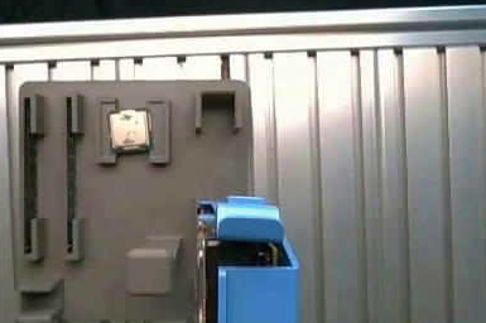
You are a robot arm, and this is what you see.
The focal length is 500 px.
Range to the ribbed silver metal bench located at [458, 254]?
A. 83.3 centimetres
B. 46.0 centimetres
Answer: B
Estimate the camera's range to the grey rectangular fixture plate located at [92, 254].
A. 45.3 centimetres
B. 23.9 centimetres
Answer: A
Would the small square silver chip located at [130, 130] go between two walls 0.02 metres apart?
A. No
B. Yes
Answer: A
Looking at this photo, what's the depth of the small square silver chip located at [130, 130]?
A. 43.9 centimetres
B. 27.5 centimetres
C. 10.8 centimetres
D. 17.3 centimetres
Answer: A
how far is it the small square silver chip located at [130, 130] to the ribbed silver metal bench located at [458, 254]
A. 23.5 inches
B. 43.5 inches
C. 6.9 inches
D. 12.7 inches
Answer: D
